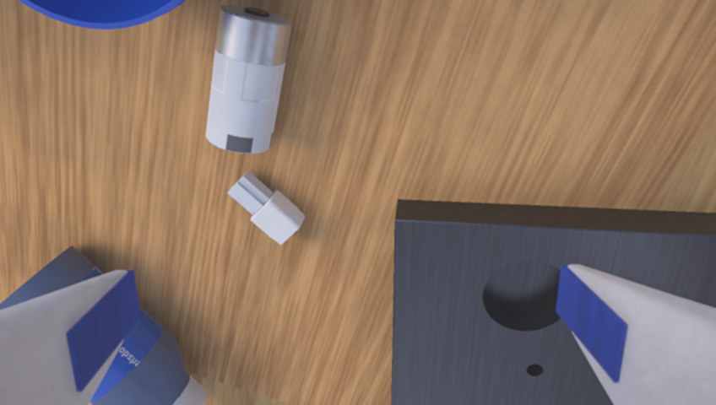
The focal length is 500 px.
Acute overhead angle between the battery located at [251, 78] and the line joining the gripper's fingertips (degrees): 76°
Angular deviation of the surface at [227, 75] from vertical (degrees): 73°
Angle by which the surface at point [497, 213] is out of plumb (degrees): 0°
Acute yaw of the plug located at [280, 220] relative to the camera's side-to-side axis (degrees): 44°
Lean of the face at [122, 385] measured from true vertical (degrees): 59°
